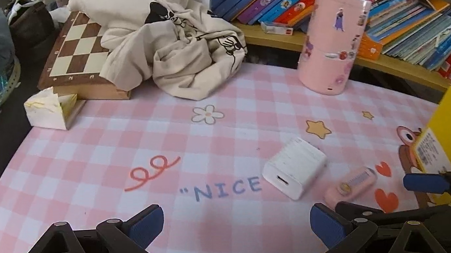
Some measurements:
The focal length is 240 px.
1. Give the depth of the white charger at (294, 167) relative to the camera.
around 22.1 centimetres
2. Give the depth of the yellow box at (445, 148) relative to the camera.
around 22.7 centimetres
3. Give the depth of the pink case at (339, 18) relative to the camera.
around 27.5 centimetres
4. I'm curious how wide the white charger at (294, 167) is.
around 4.2 centimetres
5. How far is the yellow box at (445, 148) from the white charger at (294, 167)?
around 21.3 centimetres
